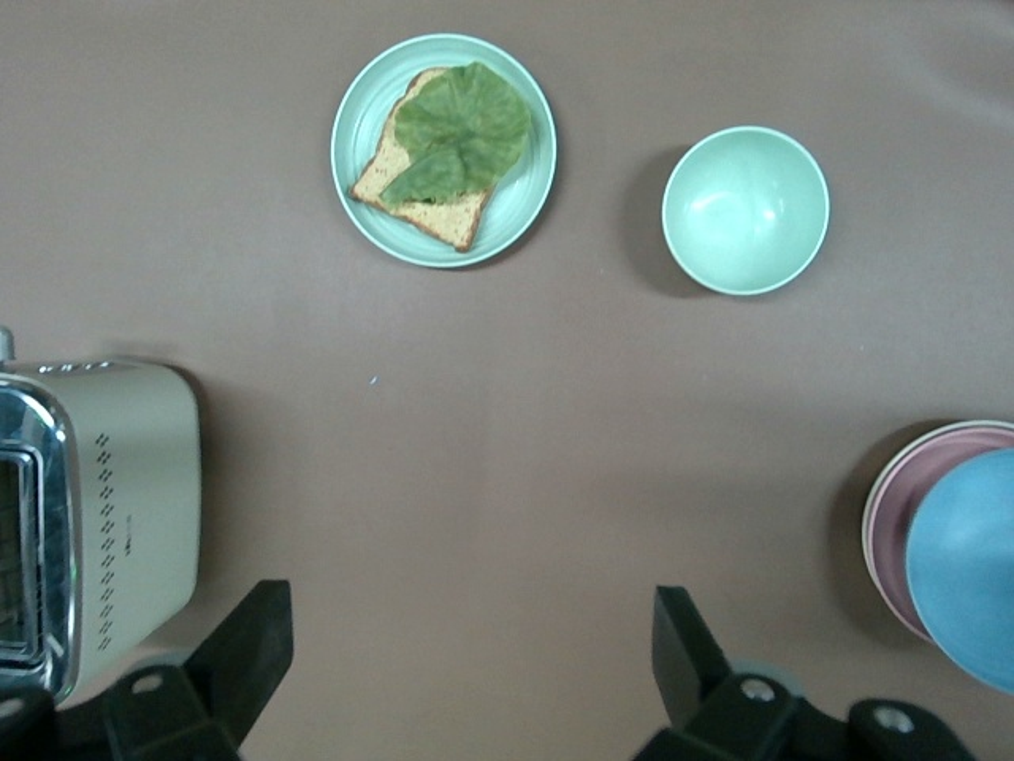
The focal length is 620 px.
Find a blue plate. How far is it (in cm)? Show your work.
Position in the image: (512, 210)
Edge pixels: (443, 34), (443, 267)
Size in pixels = 267 - 34 = 233 px
True size ~ 20.0 cm
Distance = focal length * true size / size in pixels = 620 * 20.0 / 233 = 53.2 cm
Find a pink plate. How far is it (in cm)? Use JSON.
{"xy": [945, 447], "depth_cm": 52.9}
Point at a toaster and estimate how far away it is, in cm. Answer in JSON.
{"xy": [100, 435], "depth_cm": 44.5}
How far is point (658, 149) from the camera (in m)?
0.545
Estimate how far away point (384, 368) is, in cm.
57.6
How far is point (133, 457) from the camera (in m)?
0.481
